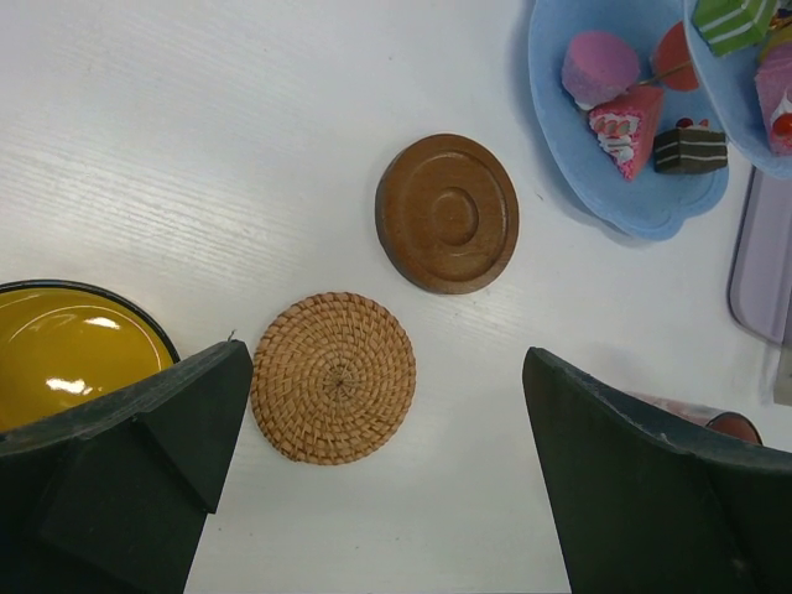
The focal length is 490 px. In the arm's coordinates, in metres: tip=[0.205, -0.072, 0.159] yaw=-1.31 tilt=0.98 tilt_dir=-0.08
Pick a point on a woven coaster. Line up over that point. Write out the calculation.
Woven coaster: at (334, 374)
Spot straight below the gripper: (282, 331)
Error right in the image ~ 0.032 m
Error up in the image ~ -0.027 m
Image right, in the arm's axes = (cos(yaw), sin(yaw)) = (cos(-1.31), sin(-1.31)) = (0.258, -0.966)
Image up, in the arm's axes = (-sin(yaw), cos(yaw)) = (0.966, 0.258)
Move = error right * image right + error up * image up = 0.032 * (0.258, -0.966) + (-0.027) * (0.966, 0.258) = (-0.018, -0.038) m
Goal = tip + move = (0.205, -0.072) + (-0.018, -0.038) = (0.187, -0.110) m
Length of the move = sqrt((-0.018)**2 + (-0.038)**2) = 0.042 m
Lined up before the move (within 0.02 m)? 0.042 >= 0.02, so no
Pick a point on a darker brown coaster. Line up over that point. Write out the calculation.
Darker brown coaster: at (447, 198)
Spot straight below the gripper: (282, 331)
Error right in the image ~ 0.111 m
Error up in the image ~ 0.089 m
Image right, in the arm's axes = (cos(yaw), sin(yaw)) = (cos(-1.31), sin(-1.31)) = (0.258, -0.966)
Image up, in the arm's axes = (-sin(yaw), cos(yaw)) = (0.966, 0.258)
Move = error right * image right + error up * image up = 0.111 * (0.258, -0.966) + 0.089 * (0.966, 0.258) = (0.115, -0.084) m
Goal = tip + move = (0.205, -0.072) + (0.115, -0.084) = (0.320, -0.156) m
Length of the move = sqrt(0.115**2 + (-0.084)**2) = 0.142 m
Lined up before the move (within 0.02 m)? 0.142 >= 0.02, so no
